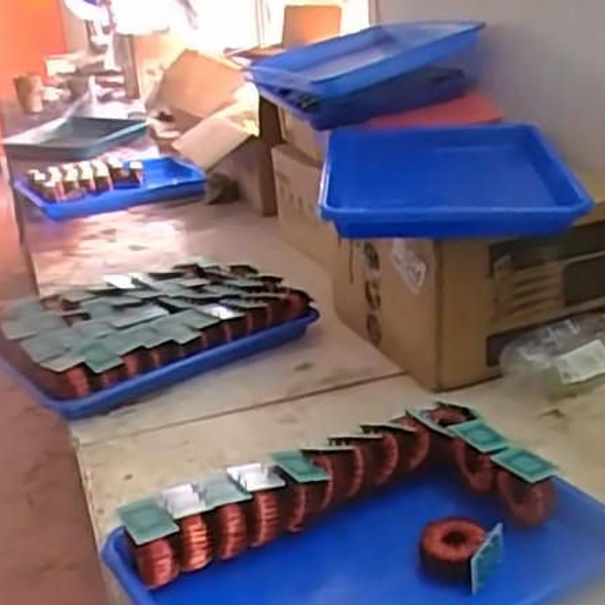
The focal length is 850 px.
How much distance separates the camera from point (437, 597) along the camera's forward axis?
586 mm

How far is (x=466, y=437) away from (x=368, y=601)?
169 mm

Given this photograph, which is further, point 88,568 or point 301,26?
point 301,26

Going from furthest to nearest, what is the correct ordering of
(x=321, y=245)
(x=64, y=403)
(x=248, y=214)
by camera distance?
(x=248, y=214) → (x=321, y=245) → (x=64, y=403)

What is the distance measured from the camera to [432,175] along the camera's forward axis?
1028mm

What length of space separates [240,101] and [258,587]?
1.39 metres

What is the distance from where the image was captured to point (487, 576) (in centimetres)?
59.3

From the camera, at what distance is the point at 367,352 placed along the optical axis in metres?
0.96

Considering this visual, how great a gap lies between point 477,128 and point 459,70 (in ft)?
0.43

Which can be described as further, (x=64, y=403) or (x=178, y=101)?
(x=178, y=101)

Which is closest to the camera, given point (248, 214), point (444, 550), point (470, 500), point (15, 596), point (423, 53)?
point (444, 550)

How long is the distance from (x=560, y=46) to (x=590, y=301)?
0.43 meters

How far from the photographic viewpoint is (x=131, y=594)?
0.60 m

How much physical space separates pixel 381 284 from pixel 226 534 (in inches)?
15.15

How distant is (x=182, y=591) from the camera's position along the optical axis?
619 mm

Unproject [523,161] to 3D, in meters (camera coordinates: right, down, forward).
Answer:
(0.272, -0.173, 1.044)

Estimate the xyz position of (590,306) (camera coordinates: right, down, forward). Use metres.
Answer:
(0.318, 0.004, 0.927)

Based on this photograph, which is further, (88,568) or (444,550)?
(88,568)

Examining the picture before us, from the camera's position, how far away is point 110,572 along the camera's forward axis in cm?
61.9

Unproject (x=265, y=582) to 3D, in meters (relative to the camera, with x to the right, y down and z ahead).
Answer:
(-0.028, 0.209, 0.634)

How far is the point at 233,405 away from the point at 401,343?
197 millimetres

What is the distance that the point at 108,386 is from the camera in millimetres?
867

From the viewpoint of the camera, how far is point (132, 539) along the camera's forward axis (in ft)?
1.97
